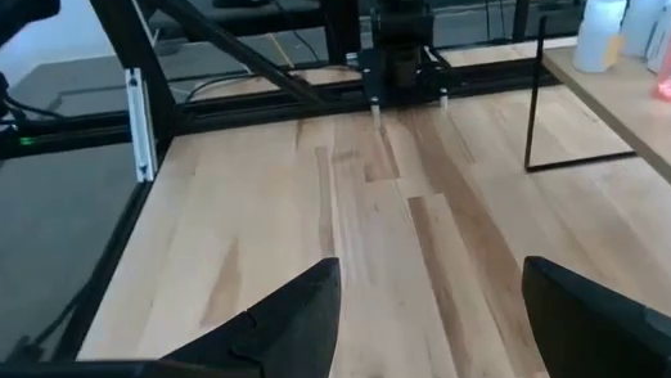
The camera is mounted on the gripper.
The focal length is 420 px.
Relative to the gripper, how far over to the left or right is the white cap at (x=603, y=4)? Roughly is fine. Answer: 6 in right
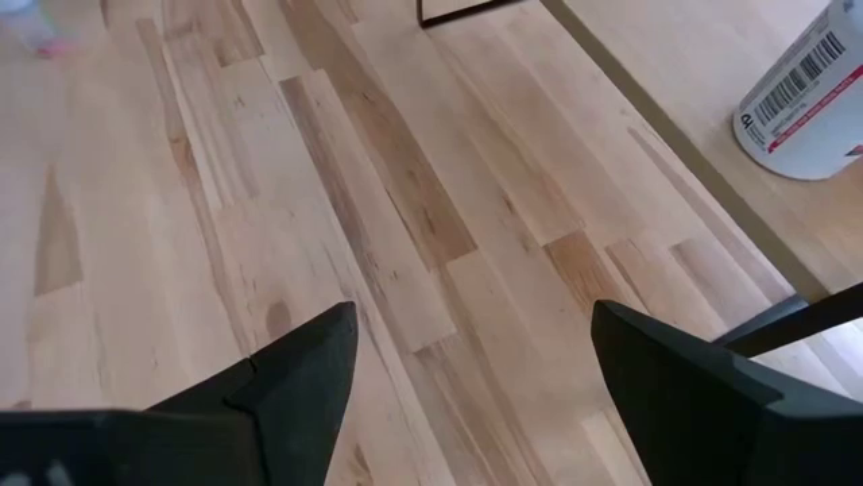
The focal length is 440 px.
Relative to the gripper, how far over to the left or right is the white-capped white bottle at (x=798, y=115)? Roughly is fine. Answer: 5 in right
